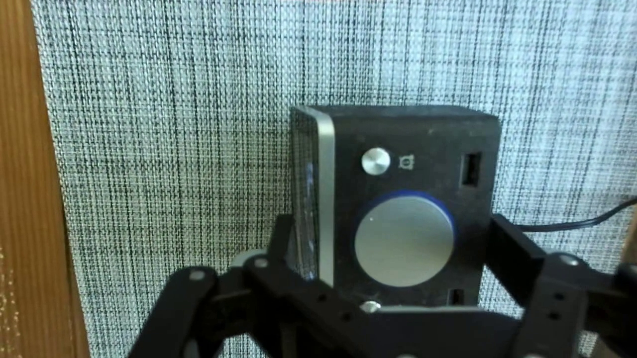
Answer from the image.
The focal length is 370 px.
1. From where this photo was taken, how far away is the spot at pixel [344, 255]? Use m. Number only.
0.142
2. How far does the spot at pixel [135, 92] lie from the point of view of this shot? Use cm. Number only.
18.4
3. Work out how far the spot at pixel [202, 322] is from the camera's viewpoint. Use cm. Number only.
10.0
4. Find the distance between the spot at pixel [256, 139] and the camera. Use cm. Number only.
19.2
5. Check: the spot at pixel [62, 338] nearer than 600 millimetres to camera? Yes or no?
yes
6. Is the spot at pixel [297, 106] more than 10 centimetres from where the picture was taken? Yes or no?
yes
